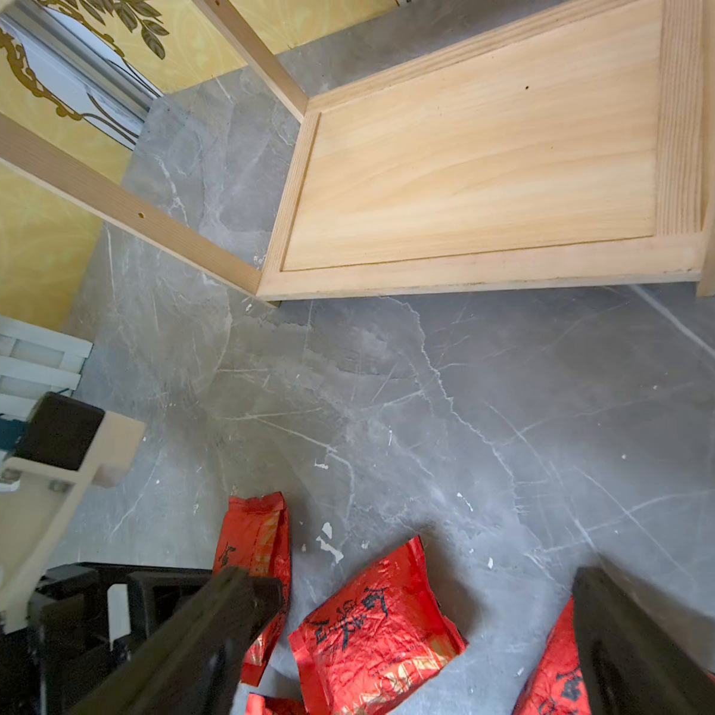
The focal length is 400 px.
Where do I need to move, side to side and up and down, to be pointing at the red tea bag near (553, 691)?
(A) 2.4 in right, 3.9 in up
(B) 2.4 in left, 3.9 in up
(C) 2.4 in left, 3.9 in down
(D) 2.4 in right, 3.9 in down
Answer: D
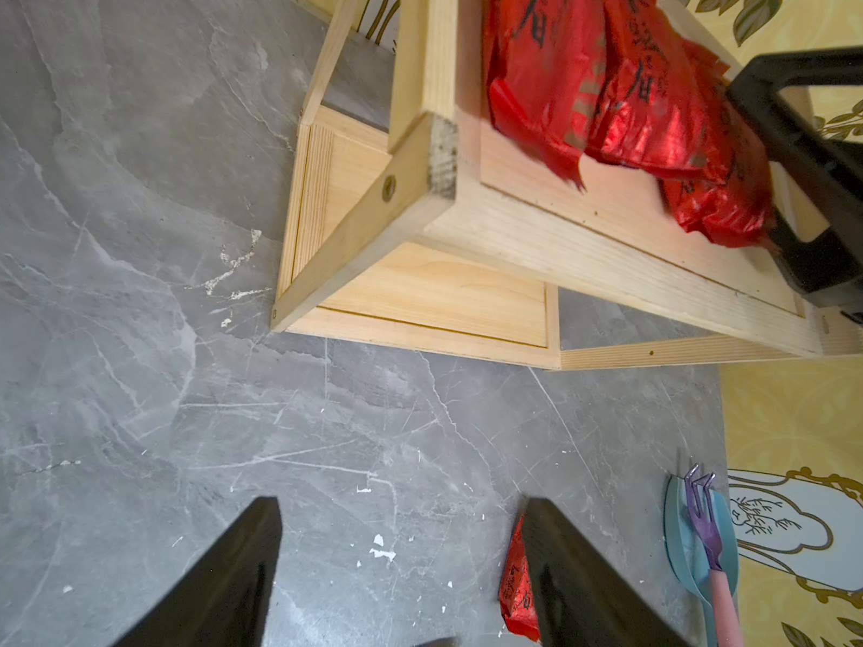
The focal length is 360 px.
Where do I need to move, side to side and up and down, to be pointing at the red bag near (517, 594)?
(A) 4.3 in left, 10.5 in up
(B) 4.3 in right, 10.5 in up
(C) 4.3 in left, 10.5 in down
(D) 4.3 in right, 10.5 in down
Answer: D
